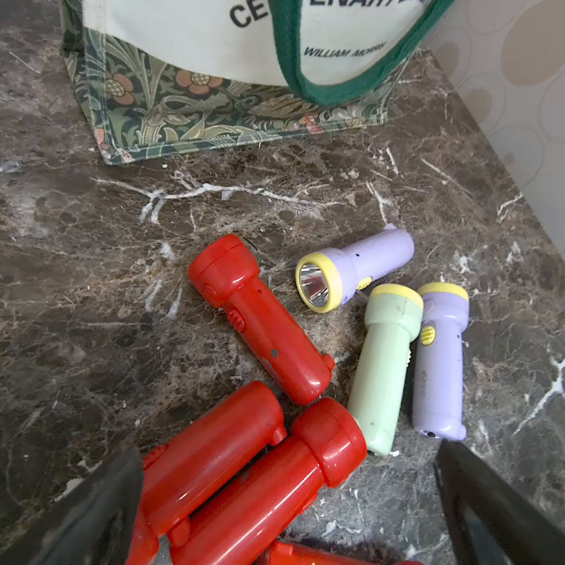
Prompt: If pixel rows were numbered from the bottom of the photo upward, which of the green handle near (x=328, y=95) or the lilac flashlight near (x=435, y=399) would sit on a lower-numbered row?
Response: the lilac flashlight

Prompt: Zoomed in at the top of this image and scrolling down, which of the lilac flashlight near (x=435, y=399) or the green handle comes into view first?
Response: the green handle

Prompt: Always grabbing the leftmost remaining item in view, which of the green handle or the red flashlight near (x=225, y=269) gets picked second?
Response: the green handle

